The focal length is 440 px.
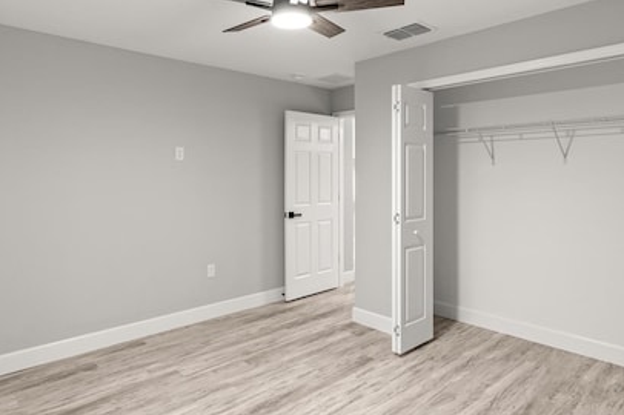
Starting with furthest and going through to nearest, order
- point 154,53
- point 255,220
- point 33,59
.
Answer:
point 255,220
point 154,53
point 33,59

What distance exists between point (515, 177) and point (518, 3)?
1.60 m

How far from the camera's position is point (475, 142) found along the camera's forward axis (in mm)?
4242

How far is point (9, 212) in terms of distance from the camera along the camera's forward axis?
3477 millimetres

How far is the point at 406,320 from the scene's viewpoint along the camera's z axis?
147 inches

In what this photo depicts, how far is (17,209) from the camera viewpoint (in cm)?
351

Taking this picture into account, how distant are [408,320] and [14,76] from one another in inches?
145

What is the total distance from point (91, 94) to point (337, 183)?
3.06 metres

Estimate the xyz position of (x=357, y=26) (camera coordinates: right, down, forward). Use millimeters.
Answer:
(354, -1412, 3374)

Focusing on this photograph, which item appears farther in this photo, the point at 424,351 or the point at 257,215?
the point at 257,215

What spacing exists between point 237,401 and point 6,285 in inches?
79.8

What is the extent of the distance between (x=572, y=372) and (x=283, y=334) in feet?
7.78

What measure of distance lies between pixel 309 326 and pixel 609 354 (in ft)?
8.27

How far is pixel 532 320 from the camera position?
3.96 meters

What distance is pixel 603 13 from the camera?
2826mm

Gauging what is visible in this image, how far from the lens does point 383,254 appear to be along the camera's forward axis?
4343 millimetres

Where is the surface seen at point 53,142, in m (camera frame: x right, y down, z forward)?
(-2.13, -0.54, 3.66)

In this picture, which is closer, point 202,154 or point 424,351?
point 424,351

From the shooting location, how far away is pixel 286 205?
5280 millimetres

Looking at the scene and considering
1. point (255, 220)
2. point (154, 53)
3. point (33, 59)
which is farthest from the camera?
point (255, 220)

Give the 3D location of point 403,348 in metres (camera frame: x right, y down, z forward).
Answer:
(0.75, 1.14, 3.71)

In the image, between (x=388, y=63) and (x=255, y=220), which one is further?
(x=255, y=220)

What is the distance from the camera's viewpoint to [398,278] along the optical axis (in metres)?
3.66
